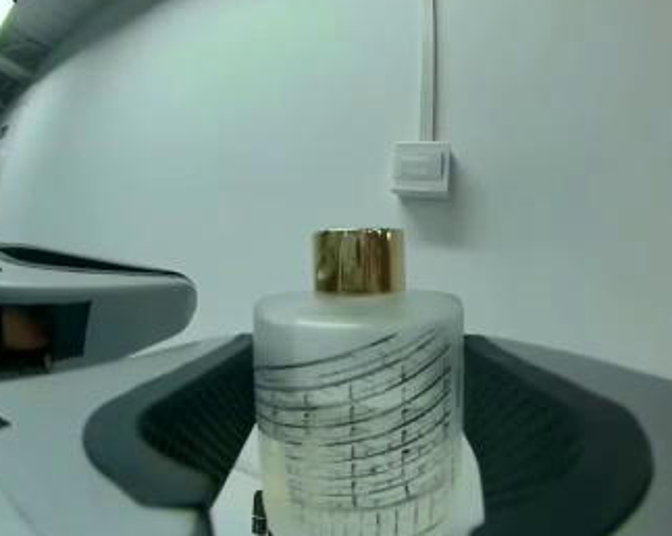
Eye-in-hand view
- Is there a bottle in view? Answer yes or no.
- Yes.
